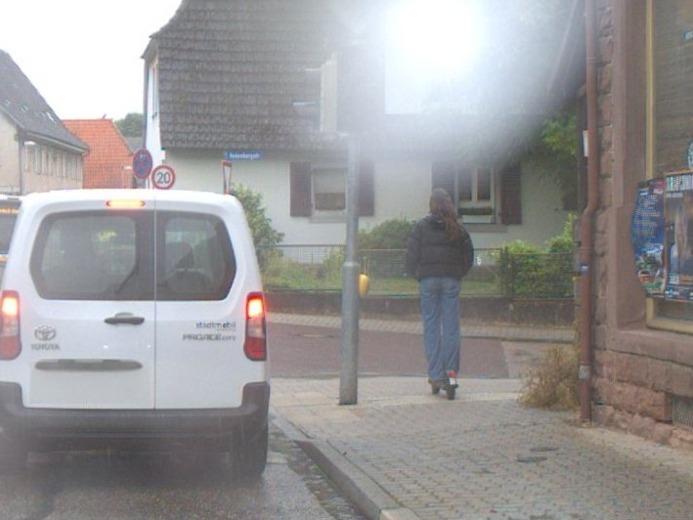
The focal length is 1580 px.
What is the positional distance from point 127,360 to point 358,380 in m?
8.00

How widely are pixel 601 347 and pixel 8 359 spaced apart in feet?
15.4

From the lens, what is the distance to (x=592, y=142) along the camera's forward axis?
474 inches

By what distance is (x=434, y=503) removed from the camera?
861cm

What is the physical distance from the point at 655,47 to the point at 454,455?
3221mm

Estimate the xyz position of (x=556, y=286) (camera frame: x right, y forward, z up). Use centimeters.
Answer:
(368, 2839, -45)

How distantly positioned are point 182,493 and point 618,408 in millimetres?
3633

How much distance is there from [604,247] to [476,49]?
66.3ft

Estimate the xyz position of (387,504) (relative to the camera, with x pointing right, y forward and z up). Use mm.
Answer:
(219, 8768, -1286)

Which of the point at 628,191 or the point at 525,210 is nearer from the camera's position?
the point at 628,191

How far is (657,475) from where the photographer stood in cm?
939

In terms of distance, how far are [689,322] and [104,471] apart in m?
4.12

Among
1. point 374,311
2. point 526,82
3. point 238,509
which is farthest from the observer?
point 526,82

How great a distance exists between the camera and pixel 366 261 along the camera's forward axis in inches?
1411

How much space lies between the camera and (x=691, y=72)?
1086cm

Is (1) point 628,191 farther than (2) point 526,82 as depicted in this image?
No

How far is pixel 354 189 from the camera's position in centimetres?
3878

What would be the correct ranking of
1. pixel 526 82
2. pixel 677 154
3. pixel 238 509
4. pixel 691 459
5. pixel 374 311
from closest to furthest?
pixel 238 509, pixel 691 459, pixel 677 154, pixel 374 311, pixel 526 82

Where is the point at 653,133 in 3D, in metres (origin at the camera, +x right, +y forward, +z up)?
(2.18, 11.51, 0.86)

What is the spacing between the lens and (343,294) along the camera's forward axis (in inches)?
1128

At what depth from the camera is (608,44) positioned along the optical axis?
38.8 feet

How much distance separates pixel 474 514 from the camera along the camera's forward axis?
26.8 ft

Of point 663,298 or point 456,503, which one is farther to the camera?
point 663,298
